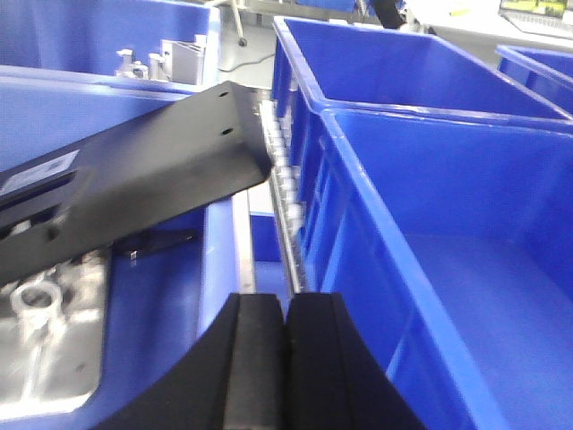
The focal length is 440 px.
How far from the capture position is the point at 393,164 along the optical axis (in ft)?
1.733

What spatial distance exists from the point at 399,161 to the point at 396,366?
29.9cm

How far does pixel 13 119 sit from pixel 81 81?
0.077 m

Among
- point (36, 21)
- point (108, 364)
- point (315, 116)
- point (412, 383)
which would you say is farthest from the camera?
point (36, 21)

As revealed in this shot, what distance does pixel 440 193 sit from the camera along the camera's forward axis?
1.842ft

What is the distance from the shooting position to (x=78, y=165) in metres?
0.400

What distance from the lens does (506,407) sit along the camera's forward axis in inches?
15.59

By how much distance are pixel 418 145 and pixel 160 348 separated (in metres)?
0.352

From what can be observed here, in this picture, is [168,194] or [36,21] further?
[36,21]

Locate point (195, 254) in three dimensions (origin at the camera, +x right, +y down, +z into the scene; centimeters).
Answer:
(-8.9, 6.6, 48.4)

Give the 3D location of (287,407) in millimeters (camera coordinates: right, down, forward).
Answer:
(2, 37, 77)

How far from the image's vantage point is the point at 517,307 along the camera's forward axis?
1.657 ft

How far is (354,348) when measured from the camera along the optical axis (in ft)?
0.297

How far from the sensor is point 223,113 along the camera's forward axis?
387 mm

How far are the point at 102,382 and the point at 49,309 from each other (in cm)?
8.0

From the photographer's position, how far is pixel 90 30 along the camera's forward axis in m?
0.798

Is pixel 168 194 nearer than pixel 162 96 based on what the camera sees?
Yes

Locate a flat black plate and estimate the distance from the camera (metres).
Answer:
(134, 179), 0.341 metres
